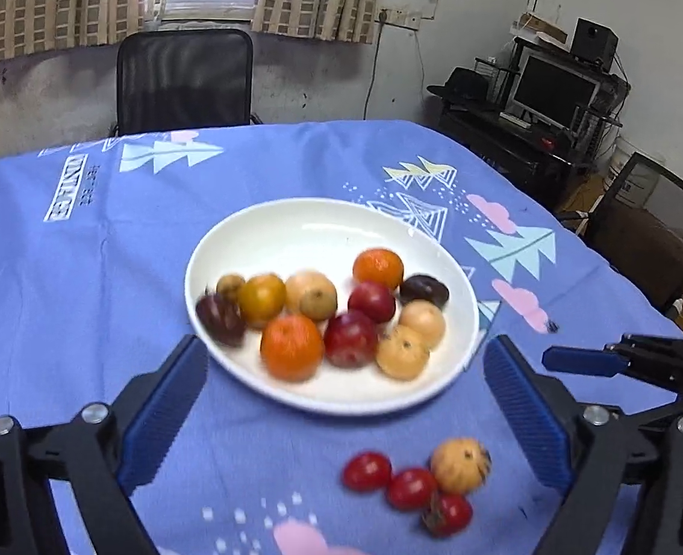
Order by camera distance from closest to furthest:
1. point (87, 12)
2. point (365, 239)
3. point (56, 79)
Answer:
1. point (365, 239)
2. point (87, 12)
3. point (56, 79)

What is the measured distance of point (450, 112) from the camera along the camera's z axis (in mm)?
1495

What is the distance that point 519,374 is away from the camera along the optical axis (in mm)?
91

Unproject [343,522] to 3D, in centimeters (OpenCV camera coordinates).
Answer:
(0.1, 15.8, 19.9)

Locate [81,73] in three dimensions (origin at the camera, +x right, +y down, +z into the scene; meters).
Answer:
(-0.888, -0.651, 0.870)

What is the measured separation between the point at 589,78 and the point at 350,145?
4.620 feet

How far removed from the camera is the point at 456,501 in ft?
0.633

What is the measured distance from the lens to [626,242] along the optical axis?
110.0 cm

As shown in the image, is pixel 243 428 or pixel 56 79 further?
pixel 56 79

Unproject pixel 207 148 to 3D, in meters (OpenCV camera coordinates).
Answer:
(-0.204, -0.191, 0.509)

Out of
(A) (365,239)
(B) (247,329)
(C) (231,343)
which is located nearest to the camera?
(C) (231,343)

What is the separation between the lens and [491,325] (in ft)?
1.148

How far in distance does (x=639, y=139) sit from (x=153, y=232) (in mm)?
1854

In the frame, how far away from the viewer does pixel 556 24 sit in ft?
4.368

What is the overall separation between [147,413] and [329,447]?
0.608 ft

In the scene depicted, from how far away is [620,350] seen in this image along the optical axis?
0.622 feet

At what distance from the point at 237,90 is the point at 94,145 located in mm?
647

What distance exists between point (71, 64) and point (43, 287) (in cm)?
109.2

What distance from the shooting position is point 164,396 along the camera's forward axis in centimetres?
8.4

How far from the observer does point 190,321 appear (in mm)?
289

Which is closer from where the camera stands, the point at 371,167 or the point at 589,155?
the point at 371,167

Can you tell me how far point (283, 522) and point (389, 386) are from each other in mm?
129

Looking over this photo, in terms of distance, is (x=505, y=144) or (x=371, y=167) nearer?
(x=371, y=167)
